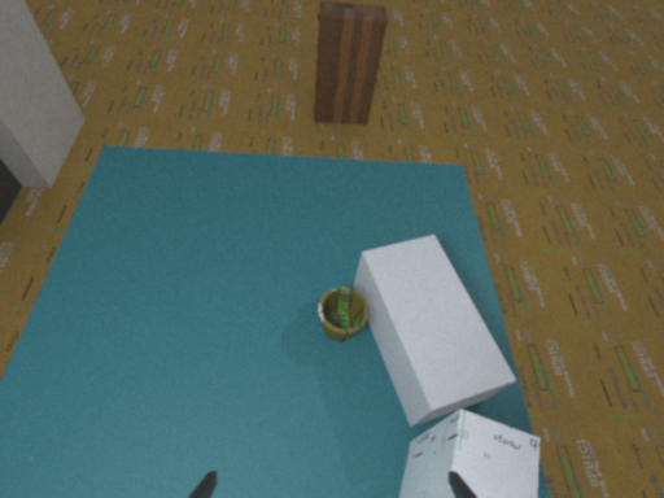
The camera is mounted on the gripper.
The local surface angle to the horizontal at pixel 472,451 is 0 degrees.
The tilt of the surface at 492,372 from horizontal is 0 degrees.
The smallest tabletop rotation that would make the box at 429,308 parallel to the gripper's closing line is 72 degrees.
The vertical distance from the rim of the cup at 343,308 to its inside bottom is 3.8 cm.
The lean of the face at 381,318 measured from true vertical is 0 degrees.
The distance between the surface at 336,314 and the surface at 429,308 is 11.0 cm.
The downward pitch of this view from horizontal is 56 degrees.
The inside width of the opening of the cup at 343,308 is 4.4 cm.
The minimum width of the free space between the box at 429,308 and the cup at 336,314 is 0.5 cm.
